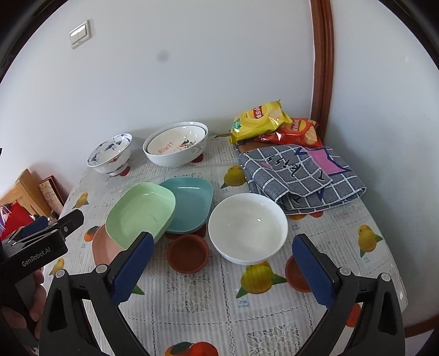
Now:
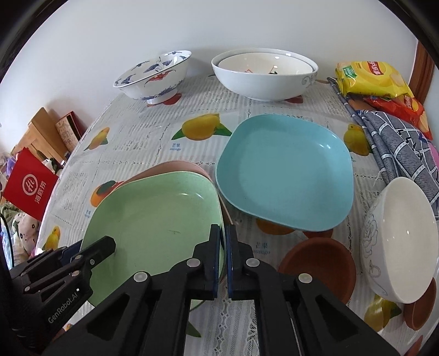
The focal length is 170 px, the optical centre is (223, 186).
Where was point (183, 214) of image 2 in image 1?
[132, 234]
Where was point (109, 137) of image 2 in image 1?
[89, 199]
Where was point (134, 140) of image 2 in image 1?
[105, 201]
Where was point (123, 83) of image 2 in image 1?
[92, 161]
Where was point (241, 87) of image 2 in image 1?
[161, 163]
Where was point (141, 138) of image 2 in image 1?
[109, 200]
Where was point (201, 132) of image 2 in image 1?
hidden
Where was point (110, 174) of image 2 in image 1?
[94, 222]
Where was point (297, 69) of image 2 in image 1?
[197, 135]
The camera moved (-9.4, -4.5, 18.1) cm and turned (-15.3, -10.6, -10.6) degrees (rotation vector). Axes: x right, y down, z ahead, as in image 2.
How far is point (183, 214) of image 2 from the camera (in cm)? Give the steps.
Match in image 1: (132, 234)
Lens distortion: too large to triangulate
Depth by eye ≈ 15.5 cm
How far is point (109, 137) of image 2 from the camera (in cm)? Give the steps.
Match in image 1: (89, 199)
Lens distortion: too large to triangulate
Depth by eye ≈ 27.9 cm
